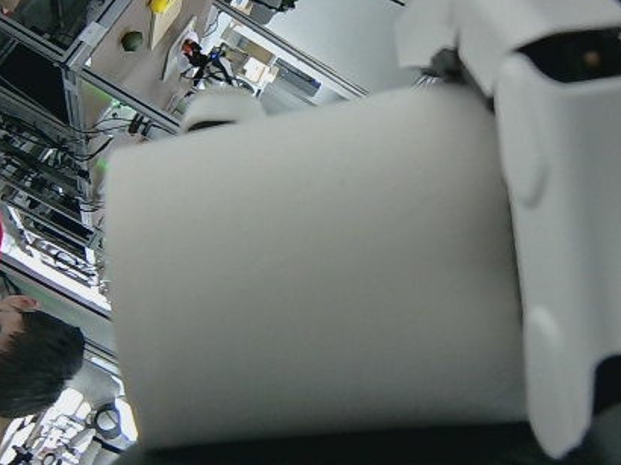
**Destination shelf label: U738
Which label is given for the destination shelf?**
The destination shelf is labelled U738.

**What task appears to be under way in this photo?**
Unclear; possibly robot work in a workshop or lab

**quick q: the spot at pixel <476, 109> farther from cam than the spot at pixel <612, 76>?**
Yes

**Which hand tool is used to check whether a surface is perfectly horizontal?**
A spirit level

**i need the depth for the point at <315, 280>
Give it in inches.**
3.9 inches

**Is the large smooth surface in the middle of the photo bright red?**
No, it is whitish.

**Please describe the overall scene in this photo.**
A large, smooth, whitish surface fills much of the view, with white machine parts along the right side. Behind it is a cluttered indoor workspace with metal framing, cables and assorted equipment. A person's dark-haired head is partly visible at the lower left.

